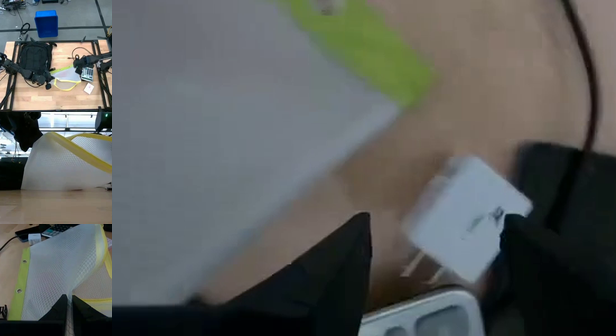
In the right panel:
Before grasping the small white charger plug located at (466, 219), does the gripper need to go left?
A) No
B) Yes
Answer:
A)
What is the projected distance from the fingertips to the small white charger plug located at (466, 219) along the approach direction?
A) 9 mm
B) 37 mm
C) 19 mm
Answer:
B)
